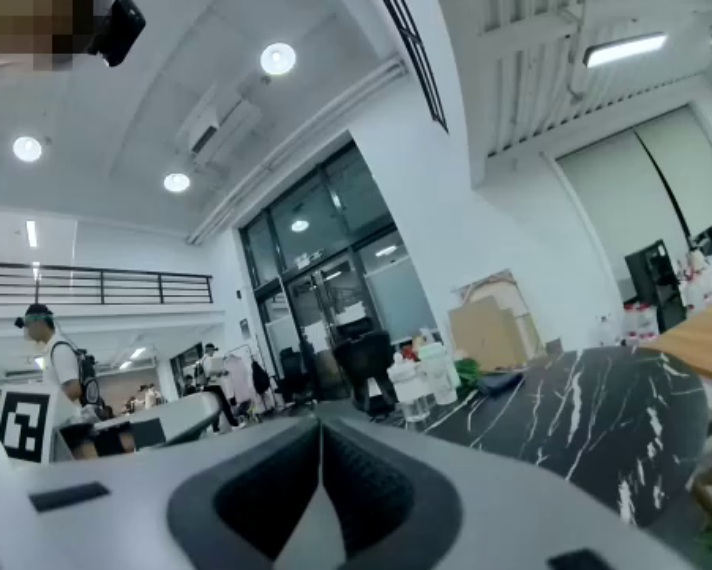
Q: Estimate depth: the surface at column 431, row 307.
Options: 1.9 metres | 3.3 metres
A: 3.3 metres
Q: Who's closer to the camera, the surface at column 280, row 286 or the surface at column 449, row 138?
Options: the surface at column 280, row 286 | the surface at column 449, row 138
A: the surface at column 449, row 138
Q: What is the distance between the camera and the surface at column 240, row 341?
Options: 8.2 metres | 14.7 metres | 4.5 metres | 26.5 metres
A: 4.5 metres
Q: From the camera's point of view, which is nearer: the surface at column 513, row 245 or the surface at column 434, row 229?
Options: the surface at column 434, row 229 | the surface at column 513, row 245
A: the surface at column 513, row 245
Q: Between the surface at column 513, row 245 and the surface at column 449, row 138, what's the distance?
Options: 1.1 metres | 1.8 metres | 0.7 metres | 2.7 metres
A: 1.8 metres
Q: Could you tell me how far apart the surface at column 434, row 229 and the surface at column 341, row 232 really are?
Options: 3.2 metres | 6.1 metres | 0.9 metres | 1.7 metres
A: 1.7 metres
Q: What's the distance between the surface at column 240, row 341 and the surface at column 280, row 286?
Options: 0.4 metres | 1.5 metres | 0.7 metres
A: 1.5 metres
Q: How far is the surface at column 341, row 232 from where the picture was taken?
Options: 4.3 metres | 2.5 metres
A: 4.3 metres
